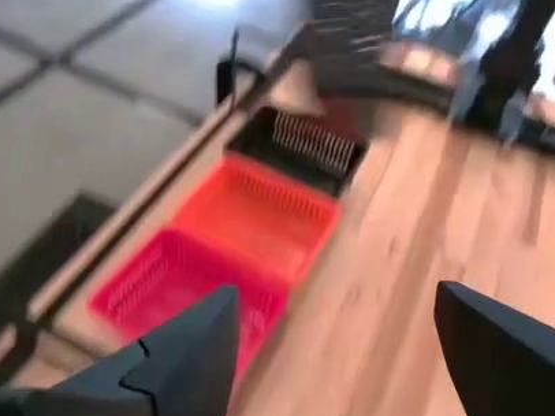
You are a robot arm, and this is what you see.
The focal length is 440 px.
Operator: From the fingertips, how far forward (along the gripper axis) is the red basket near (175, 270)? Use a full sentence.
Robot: The red basket near (175, 270) lies ahead of the gripper tips, along the gripper axis, by 34.4 cm.
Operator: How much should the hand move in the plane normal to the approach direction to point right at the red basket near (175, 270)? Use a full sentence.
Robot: Aligning the claw with the red basket near (175, 270) in the gripper's own frame takes 14.4 cm left and 15.6 cm down.
